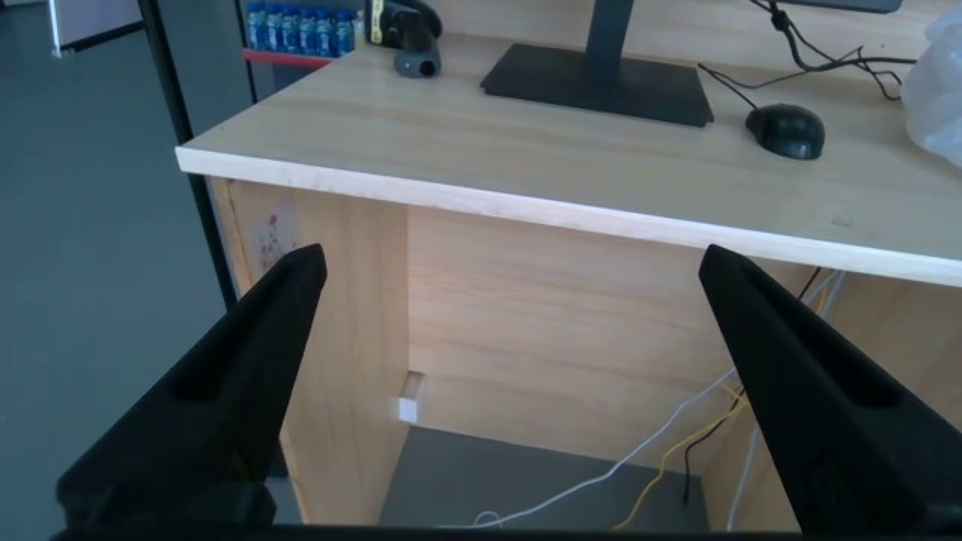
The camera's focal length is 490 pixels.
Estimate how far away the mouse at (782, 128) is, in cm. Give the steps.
Real span ≈ 7.0 cm
Edge pixels: (746, 120), (824, 139)
Span in pixels = √((824 - 746)² + (139 - 120)²) = 80 px
Distance = focal length × real span / span in pixels = 490 × 7.0 / 80 = 42.9 cm
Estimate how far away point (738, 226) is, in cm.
30.0
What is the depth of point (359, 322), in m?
0.714
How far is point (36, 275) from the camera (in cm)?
157.3
